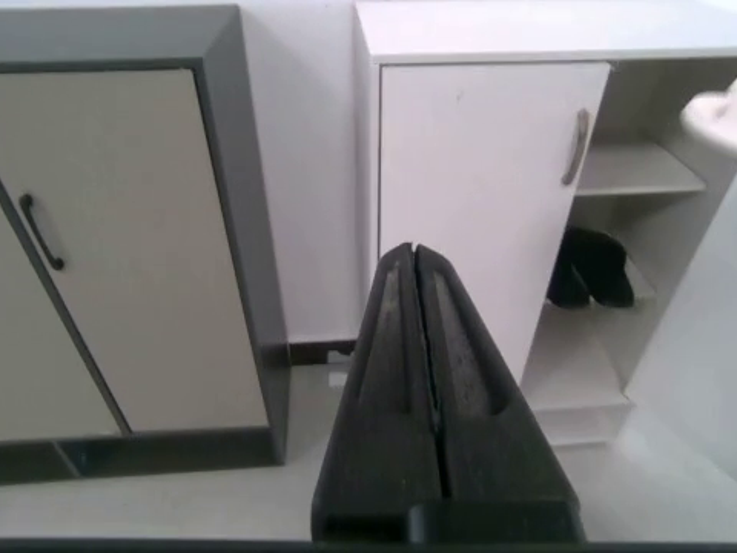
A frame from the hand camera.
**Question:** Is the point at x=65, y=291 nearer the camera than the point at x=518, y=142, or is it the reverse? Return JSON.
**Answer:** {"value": "point at x=518, y=142"}

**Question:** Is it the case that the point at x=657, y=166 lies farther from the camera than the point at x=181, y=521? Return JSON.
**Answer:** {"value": false}

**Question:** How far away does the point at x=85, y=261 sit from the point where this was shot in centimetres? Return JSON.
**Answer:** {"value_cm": 61.5}

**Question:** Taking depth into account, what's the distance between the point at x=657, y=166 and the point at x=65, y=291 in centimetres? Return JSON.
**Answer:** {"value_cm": 83.0}

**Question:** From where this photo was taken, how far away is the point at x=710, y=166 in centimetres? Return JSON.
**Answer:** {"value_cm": 68.9}

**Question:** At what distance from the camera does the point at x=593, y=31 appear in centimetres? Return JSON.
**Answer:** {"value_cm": 55.9}

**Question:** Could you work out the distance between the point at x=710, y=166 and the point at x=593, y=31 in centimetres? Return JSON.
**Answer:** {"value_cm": 28.2}

